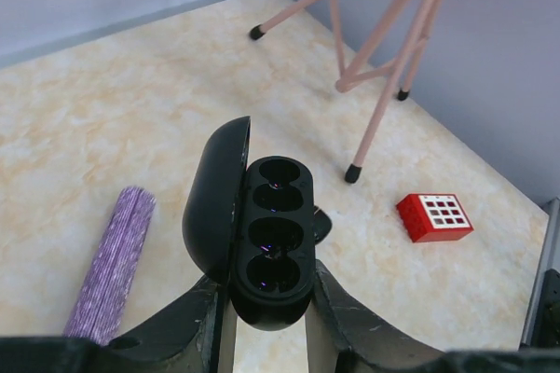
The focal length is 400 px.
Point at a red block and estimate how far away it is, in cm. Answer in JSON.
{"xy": [434, 216], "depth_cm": 56.9}
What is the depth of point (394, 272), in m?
0.527
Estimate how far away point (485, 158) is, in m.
0.828
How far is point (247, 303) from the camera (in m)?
0.107
